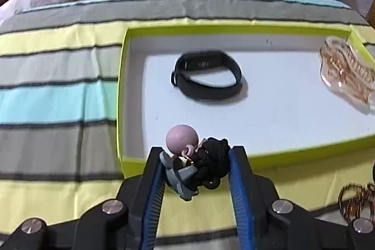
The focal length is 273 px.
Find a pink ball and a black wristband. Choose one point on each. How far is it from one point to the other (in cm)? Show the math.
Pink ball: at (183, 137), depth ≈ 12.1 cm
Black wristband: at (206, 74), depth ≈ 27.1 cm
Difference across the image ≈ 3.7 cm
Depth difference = 27.1 − 12.1 = 15.0 cm
Total distance = √(difference across the image² + depth difference²) = √(3.7² + 15.0²) = 15.4 cm
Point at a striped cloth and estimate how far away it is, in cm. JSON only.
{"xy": [31, 108], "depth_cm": 22.5}
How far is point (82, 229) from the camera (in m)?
0.06
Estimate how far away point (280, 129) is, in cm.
23.2
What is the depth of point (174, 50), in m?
0.29
